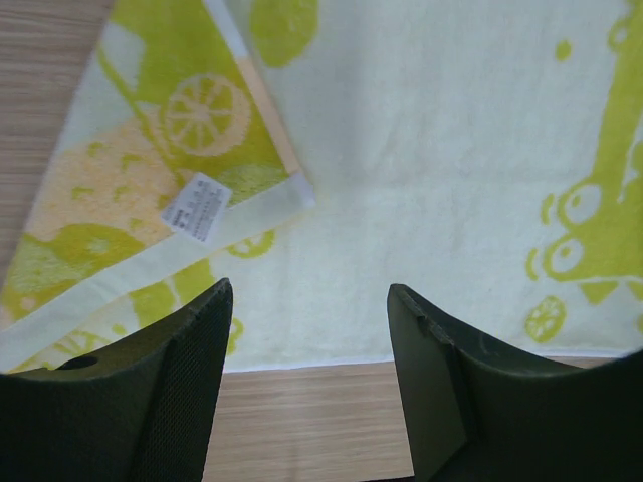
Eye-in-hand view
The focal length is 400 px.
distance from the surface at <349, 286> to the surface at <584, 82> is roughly 16 centimetres
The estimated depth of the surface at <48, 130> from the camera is 17 centimetres.
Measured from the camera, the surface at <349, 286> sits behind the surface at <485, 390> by 17 centimetres.
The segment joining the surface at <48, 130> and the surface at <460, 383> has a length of 19 centimetres.
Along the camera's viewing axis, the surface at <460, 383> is 8 centimetres out.
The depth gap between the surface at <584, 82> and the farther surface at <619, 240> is 5 centimetres.
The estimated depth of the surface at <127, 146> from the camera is 18 centimetres.
